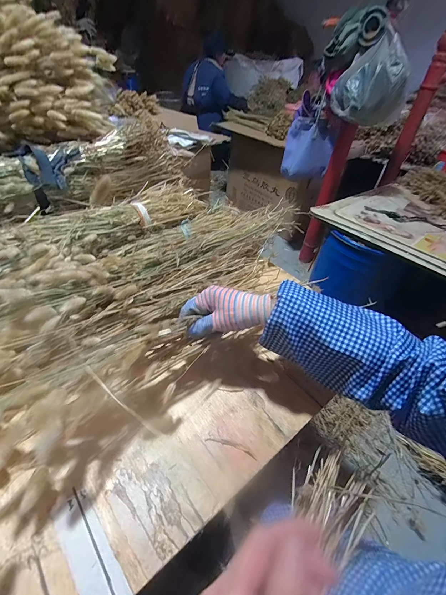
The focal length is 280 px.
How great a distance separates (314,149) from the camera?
1426 millimetres

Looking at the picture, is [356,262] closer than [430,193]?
Yes

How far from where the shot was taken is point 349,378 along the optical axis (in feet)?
1.172

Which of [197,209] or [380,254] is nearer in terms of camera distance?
[197,209]

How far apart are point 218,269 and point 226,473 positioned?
1.240 ft

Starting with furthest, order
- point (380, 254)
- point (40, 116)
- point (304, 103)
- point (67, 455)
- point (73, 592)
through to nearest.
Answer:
1. point (304, 103)
2. point (380, 254)
3. point (40, 116)
4. point (67, 455)
5. point (73, 592)

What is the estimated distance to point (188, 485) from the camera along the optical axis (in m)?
0.346

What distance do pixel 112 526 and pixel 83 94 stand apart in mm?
881

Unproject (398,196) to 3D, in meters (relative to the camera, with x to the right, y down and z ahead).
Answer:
(0.912, -0.523, 1.458)

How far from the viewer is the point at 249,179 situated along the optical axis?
2.106 metres

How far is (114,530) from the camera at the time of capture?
308 millimetres

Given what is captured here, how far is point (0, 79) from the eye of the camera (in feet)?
2.045

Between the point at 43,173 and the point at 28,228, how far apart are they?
0.689 feet

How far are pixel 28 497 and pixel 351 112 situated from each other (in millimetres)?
1462

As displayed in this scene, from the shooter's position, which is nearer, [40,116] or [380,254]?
[40,116]

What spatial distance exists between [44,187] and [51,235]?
208 mm

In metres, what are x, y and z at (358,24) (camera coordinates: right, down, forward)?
(0.539, -1.087, 1.119)

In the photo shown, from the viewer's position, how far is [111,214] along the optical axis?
58.6cm

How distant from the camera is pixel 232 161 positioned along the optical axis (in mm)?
2151

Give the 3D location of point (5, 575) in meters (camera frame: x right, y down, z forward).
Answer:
(-0.212, 0.272, 0.275)

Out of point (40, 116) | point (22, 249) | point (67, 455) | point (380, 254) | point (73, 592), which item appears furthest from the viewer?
point (380, 254)

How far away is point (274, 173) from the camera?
1944 millimetres

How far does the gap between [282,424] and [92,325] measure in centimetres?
33.1
